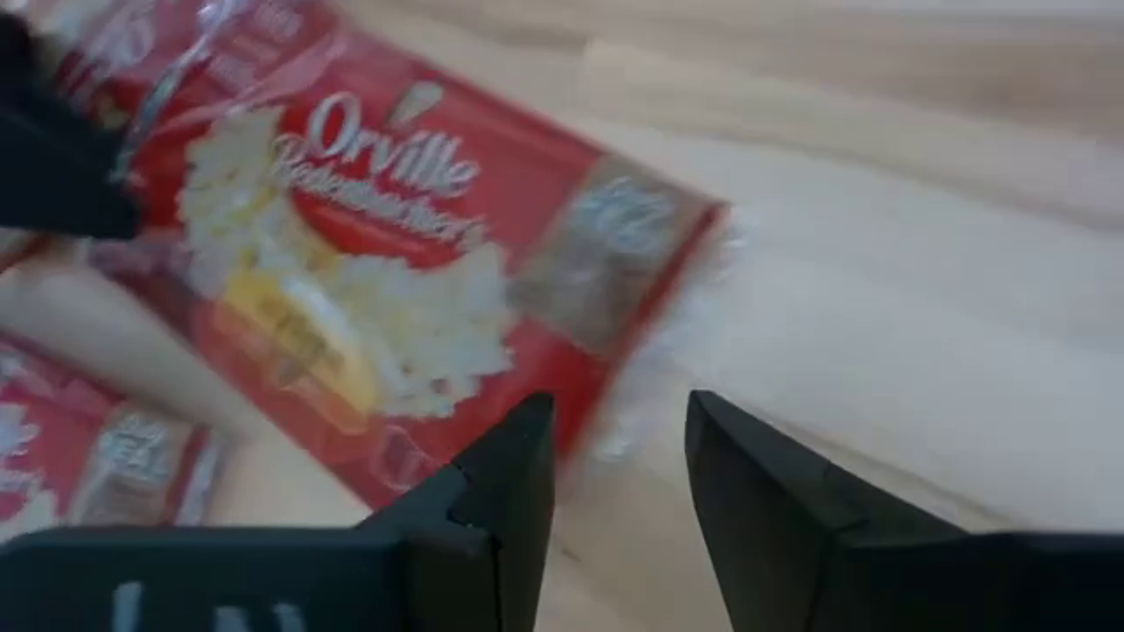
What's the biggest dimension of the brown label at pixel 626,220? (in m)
Somewhere around 0.046 meters.

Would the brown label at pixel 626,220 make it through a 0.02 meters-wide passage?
no

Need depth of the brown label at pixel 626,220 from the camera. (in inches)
Around 5.7 inches.

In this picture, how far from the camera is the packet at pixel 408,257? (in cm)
Depth: 16.3 centimeters.

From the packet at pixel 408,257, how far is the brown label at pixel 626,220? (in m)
Around 0.063 meters.

